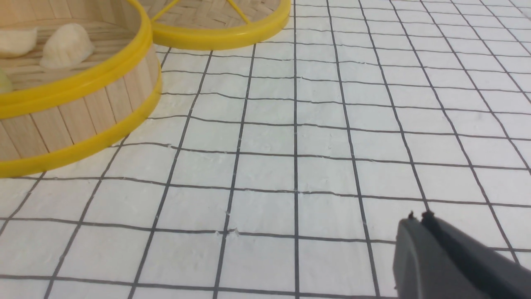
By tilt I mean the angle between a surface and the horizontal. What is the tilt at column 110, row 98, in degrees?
87
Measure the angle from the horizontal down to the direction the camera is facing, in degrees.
42
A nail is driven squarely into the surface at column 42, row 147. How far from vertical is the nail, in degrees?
89
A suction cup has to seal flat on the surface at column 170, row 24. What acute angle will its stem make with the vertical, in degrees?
13
